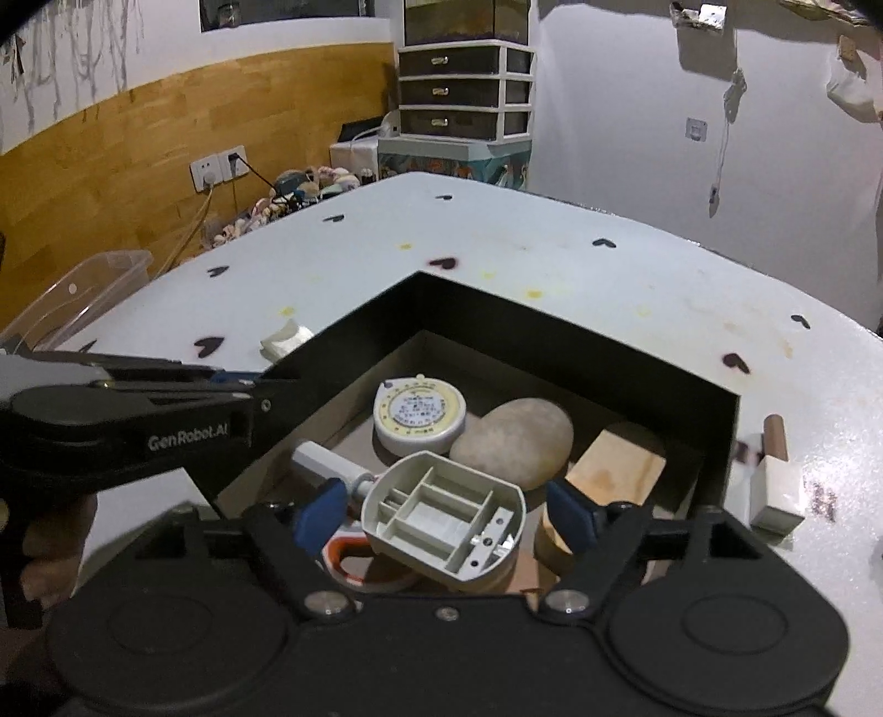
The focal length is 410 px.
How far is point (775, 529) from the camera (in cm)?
16.5
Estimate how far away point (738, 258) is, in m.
0.840
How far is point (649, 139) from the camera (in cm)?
83.4
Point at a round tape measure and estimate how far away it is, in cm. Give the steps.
Position in the image: (418, 413)
Edges: (373, 420), (467, 410)
Size in pixels = √((467 - 373)² + (420 - 410)²) = 95 px
Physical size ≈ 5.2 cm
Distance from the camera = focal length × physical size / size in pixels = 410 × 5.2 / 95 = 22.4 cm
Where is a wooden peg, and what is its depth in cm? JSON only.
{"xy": [775, 438], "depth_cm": 20.3}
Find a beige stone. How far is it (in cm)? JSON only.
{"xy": [513, 438], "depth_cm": 19.5}
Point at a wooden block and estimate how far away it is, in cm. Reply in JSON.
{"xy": [615, 466], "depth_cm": 18.5}
